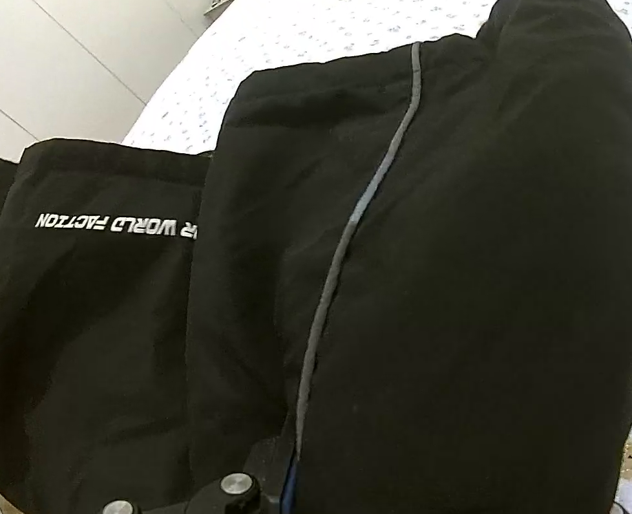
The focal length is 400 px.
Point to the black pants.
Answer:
(109, 224)

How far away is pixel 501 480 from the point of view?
57 mm

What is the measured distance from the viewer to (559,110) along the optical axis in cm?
8.2

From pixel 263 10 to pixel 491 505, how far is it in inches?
38.17

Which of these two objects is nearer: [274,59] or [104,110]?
[274,59]

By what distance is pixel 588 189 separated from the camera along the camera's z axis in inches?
2.75

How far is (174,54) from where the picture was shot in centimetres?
162.0

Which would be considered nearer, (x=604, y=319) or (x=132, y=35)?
(x=604, y=319)

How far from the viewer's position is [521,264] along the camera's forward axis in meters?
0.072

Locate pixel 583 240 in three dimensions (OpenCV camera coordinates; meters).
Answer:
(0.054, -0.005, 0.067)

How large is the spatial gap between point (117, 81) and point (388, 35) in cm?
143.4

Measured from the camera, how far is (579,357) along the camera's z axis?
6.0cm

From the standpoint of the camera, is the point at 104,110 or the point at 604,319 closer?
the point at 604,319

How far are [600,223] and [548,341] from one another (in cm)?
2.8

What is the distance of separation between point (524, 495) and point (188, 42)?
81.78 inches

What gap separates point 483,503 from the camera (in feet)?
0.185

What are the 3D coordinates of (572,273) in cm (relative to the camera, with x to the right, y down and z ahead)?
(5.0, 0.2, 6.6)

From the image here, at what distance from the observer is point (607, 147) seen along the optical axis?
0.073m
